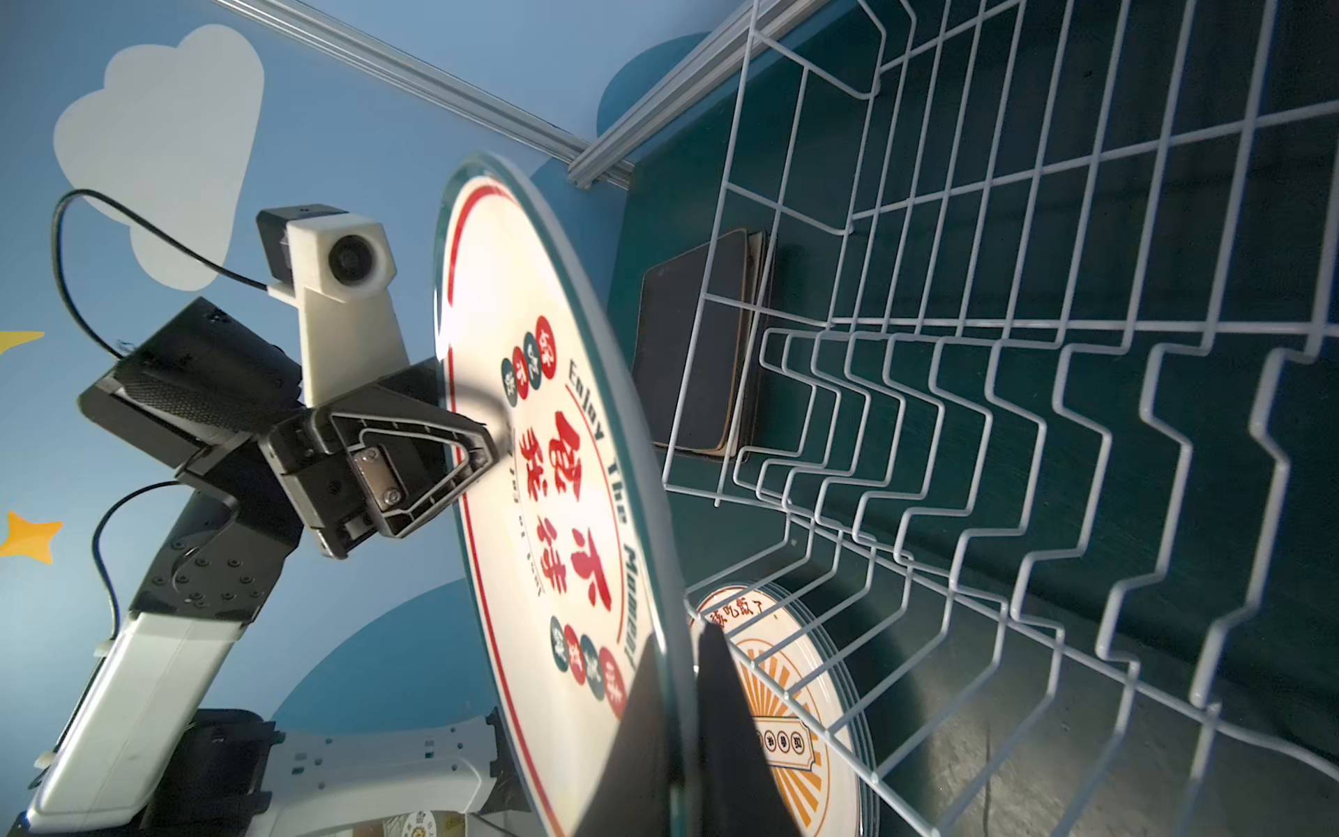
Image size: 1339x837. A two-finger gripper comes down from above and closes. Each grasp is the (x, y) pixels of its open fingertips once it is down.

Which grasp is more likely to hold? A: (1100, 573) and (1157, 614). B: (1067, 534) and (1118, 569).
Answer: A

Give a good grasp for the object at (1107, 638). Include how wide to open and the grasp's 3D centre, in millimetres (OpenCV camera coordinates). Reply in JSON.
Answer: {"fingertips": [[1091, 577], [1158, 619]], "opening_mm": 25, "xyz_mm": [210, 89, 217]}

